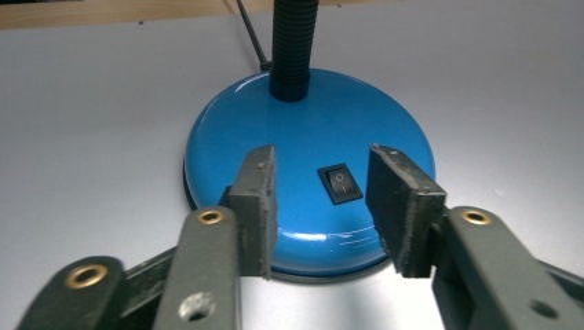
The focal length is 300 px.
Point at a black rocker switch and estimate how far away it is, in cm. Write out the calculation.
Location: (340, 186)
Edges: (331, 166), (348, 201)
Size in pixels = √((348 − 331)² + (201 − 166)²) = 39 px
Real size ≈ 2.0 cm
Distance = focal length × real size ÷ size in pixels = 300 × 2.0 ÷ 39 = 15.4 cm
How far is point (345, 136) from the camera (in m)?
0.166
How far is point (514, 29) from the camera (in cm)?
32.1
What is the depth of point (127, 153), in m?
0.179
